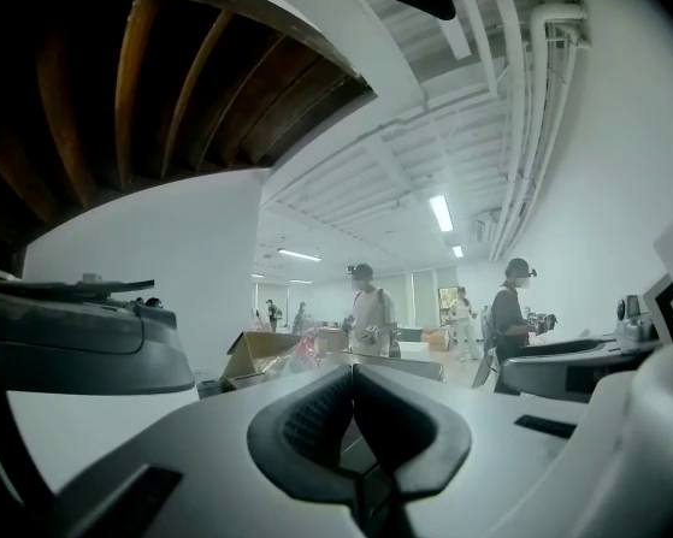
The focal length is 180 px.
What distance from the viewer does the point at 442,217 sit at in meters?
2.368

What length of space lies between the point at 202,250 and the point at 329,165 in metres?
1.571

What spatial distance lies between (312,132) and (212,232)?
1214mm

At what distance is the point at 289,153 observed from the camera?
1578 mm

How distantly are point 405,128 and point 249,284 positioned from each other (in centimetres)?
209.2

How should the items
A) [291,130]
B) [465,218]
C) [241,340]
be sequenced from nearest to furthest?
[241,340], [291,130], [465,218]

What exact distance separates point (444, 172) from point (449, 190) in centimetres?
47.2

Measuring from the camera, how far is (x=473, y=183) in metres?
2.040

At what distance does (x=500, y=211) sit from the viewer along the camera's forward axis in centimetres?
248.1

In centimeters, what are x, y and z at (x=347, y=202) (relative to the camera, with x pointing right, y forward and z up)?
(16.0, 274.4, 103.4)

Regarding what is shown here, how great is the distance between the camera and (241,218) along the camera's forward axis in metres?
1.648

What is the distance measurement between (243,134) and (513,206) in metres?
3.414

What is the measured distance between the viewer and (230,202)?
5.095 feet

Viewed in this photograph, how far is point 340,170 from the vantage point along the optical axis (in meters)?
2.035

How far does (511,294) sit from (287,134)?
2.573 meters

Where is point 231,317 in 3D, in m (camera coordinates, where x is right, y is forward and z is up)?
(-0.945, 1.495, -0.424)

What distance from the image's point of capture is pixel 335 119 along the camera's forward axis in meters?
1.206

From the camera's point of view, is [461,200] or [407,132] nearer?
[407,132]

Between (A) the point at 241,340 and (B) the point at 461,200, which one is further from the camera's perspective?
(B) the point at 461,200

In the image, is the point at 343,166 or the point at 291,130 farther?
the point at 343,166

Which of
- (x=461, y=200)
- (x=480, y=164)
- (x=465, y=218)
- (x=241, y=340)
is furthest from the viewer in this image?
(x=465, y=218)

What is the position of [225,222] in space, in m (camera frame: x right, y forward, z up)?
(-1.012, 1.520, 0.432)

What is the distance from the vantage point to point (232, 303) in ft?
4.980
